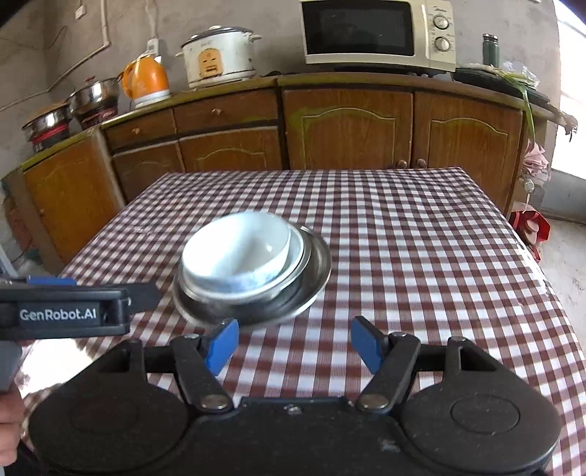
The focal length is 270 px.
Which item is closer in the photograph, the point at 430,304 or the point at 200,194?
the point at 430,304

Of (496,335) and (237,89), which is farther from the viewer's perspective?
(237,89)

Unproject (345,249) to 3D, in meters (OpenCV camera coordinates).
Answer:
(0.078, -0.011, 0.413)

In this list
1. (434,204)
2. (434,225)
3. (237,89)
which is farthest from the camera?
(237,89)

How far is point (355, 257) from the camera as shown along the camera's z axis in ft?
1.296

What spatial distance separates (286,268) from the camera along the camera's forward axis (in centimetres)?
29.5

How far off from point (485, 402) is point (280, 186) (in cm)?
58.8

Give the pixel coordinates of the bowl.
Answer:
[238, 249]

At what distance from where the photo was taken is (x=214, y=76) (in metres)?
0.776

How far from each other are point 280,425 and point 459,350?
64 millimetres

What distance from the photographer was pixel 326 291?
0.347m

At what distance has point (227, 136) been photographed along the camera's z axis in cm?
80.8

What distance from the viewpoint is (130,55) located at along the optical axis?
1027 millimetres

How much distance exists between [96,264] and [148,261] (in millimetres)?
131

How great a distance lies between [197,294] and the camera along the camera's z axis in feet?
0.933

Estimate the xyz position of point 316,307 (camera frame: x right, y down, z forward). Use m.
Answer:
(0.027, 0.061, 0.325)

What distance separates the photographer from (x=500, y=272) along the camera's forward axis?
1.064 ft

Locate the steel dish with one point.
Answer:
(314, 271)

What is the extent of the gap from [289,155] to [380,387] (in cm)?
82.4
